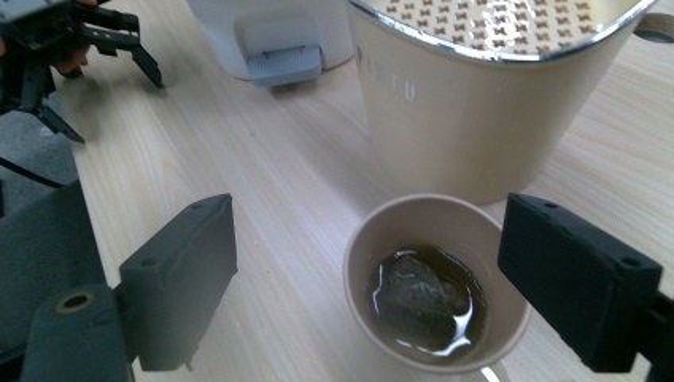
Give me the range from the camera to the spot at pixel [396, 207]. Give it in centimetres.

Close to 16.0 cm.

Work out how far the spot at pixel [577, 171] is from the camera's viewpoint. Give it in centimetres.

Depth: 24.8 cm.

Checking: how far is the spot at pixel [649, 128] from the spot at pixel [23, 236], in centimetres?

That's roughly 59.6 cm.

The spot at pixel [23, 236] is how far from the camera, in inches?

The spot at pixel [23, 236] sits about 14.6 in away.

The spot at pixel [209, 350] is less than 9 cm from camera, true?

no

